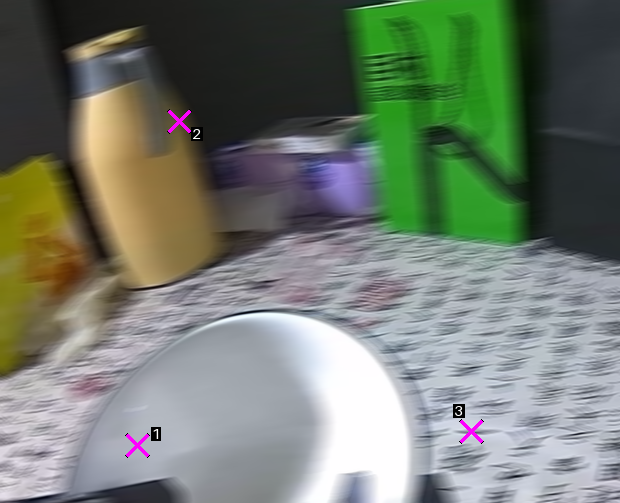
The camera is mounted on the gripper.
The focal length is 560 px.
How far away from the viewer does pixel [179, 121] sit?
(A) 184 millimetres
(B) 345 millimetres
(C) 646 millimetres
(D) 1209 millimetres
C
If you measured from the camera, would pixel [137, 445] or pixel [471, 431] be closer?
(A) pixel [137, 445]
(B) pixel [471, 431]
A
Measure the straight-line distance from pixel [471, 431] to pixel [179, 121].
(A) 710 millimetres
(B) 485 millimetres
B
